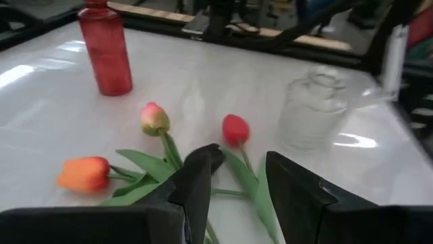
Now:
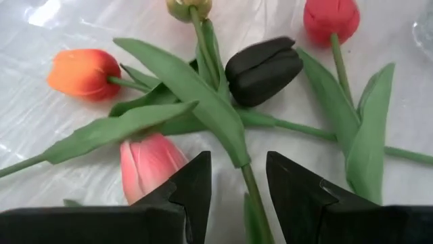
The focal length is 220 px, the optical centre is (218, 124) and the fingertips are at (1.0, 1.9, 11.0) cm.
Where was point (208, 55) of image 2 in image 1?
[172, 155]
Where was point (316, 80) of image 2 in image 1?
[233, 164]
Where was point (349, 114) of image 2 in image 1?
[253, 181]
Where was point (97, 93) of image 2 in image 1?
[97, 185]
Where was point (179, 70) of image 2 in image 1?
[158, 165]
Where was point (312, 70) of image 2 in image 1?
[231, 159]
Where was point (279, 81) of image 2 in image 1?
[214, 166]
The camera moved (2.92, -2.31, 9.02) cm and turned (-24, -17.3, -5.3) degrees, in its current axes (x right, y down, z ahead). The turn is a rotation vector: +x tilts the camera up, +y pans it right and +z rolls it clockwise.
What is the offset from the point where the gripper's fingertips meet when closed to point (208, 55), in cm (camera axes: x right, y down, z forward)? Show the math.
Match in image 1: (172, 155)
Lens distortion: small
Without the rotation = (172, 155) rotated by (24, 17.3, 5.3) degrees = (241, 59)
Disparity in x = 241 - 208 = 33 px
Pixels from centre = 241 - 218 = 23 px
Depth = (focal length · move right - pixels from centre · move ahead) / disparity = (220 · 2.92 - 23 · 9.02) / 33 = (642.4 - 207.46) / 33 = 434.94 / 33 = 13.2 cm
Right of the camera = (x - centre x) · depth / focal length = (208 - 218) · 13.2 / 220 = -0.6 cm
Down from the camera = (y - centre y) · depth / focal length = (55 - 124) · 13.2 / 220 = -4.1 cm
From the fingertips = (right, down, depth) - fingertips = (-0.6, -4.1, 13.2) - (1.0, 1.9, 11.0) = (-1.6, -6.0, 2.2) cm
Between the fingers? no
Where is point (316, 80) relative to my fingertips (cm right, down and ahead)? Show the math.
Match in image 1: (233, 164)
Lens distortion: small
Without the rotation = (233, 164) rotated by (24, 17.3, 5.3) degrees = (305, 74)
Disparity in x = 305 - 316 = -11 px
Pixels from centre = 305 - 218 = 87 px
Depth = (focal length · move right - pixels from centre · move ahead) / disparity = (220 · 2.92 - 87 · 9.02) / (-11) = (642.4 - 784.74) / (-11) = -142.34 / (-11) = 12.9 cm
Right of the camera = (x - centre x) · depth / focal length = (316 - 218) · 12.9 / 220 = 5.7 cm
Down from the camera = (y - centre y) · depth / focal length = (80 - 124) · 12.9 / 220 = -2.6 cm
From the fingertips = (right, down, depth) - fingertips = (5.7, -2.6, 12.9) - (1.0, 1.9, 11.0) = (4.7, -4.5, 1.9) cm
Between the fingers? no
